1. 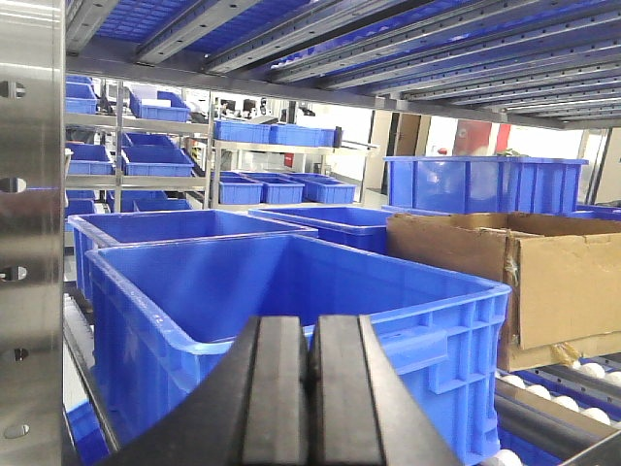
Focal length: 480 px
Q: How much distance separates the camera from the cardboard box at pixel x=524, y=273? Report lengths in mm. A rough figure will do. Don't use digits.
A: Six hundred seventy millimetres
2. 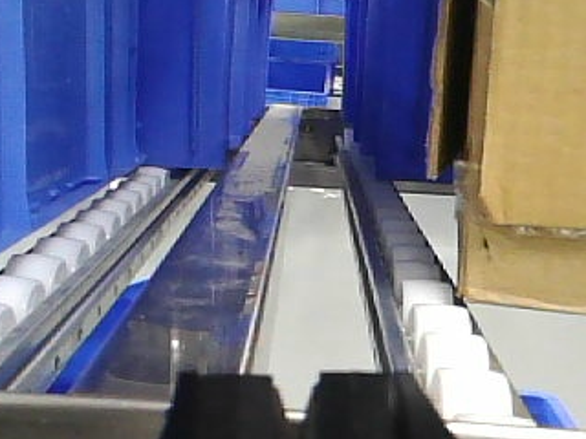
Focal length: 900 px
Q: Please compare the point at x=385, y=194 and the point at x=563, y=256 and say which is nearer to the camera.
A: The point at x=563, y=256
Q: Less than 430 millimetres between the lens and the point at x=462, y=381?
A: Yes
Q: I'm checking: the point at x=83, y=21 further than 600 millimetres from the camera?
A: No
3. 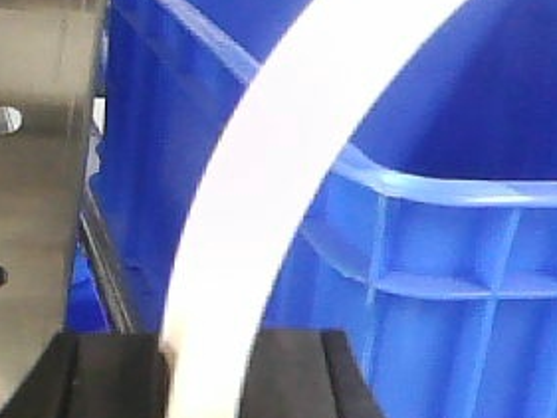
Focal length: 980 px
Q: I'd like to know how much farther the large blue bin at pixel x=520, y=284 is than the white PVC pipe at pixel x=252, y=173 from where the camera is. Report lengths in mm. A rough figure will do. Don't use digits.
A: One hundred sixty-eight millimetres
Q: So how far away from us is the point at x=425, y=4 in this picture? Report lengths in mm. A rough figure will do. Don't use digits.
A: One hundred one millimetres
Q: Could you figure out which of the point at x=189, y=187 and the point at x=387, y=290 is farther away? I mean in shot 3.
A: The point at x=189, y=187
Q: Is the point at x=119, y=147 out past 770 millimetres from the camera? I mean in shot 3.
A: No
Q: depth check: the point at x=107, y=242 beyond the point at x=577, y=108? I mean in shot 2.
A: Yes
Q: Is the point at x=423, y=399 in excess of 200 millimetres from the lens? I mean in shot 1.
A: Yes
